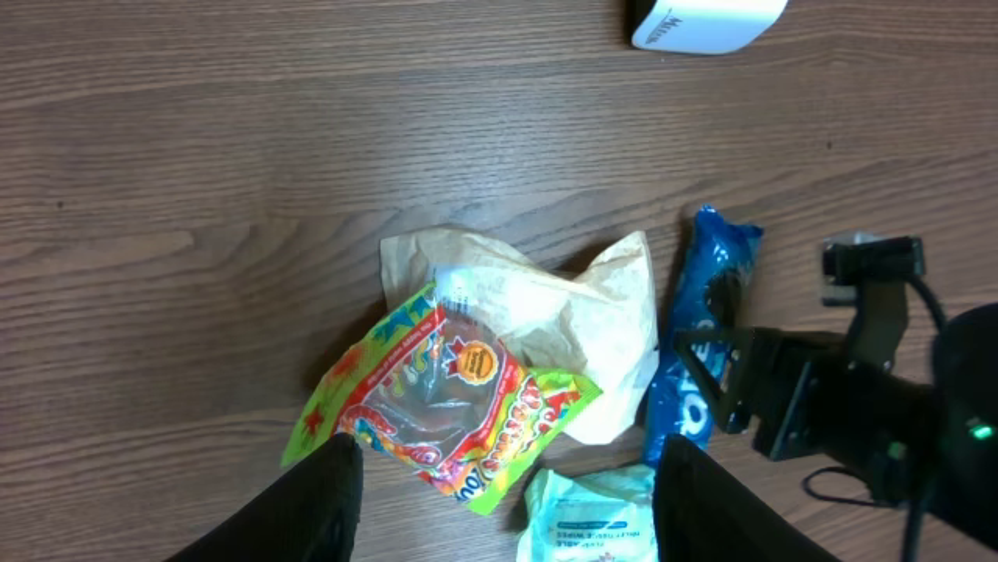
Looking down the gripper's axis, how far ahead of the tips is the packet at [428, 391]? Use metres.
Still 0.163 m.
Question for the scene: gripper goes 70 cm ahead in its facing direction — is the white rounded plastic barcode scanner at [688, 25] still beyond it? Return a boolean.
False
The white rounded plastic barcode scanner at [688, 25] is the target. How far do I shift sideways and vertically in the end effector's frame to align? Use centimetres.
Go 12.3 cm right and 7.8 cm up.
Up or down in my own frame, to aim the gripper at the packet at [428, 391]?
Go down.
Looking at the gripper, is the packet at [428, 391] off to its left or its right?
The answer is left.
